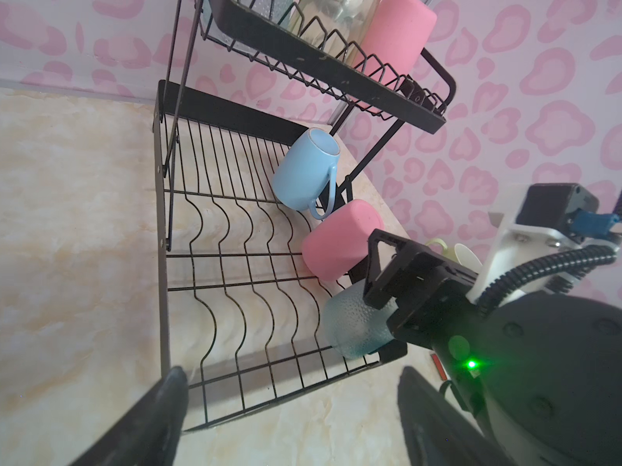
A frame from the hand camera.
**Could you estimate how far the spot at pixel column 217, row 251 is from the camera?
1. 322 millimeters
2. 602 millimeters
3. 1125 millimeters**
1.

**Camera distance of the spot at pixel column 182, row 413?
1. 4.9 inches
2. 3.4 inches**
2.

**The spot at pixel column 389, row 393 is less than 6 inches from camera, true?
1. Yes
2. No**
2.

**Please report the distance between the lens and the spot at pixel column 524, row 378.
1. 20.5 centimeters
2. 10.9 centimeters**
2.

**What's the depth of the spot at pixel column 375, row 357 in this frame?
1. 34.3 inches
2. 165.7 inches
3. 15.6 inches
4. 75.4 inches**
3.

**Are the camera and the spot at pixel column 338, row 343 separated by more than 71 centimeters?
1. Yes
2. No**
2.

